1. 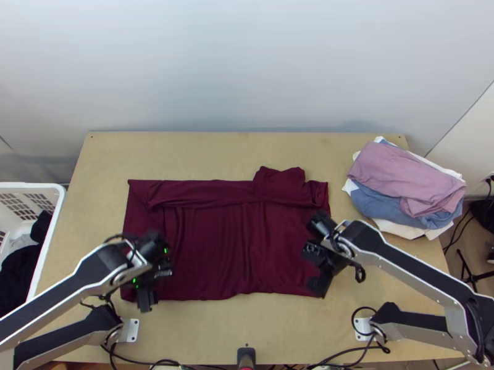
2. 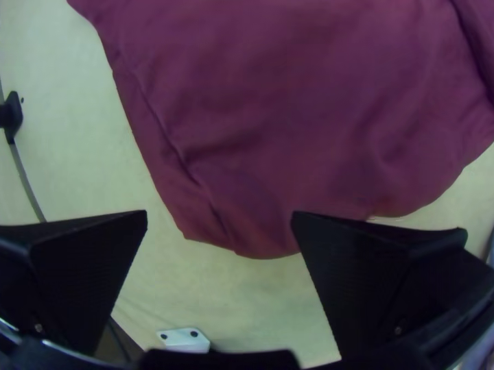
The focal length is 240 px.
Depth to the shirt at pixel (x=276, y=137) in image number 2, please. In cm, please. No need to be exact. 14cm
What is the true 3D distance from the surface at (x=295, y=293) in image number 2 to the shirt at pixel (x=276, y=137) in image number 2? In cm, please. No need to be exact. 12cm
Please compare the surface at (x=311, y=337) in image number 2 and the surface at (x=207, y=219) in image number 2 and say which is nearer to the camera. the surface at (x=207, y=219) in image number 2
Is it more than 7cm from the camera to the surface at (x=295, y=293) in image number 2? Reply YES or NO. YES
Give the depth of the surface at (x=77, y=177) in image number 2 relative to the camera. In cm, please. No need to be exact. 17cm
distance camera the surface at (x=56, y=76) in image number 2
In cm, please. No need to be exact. 14cm
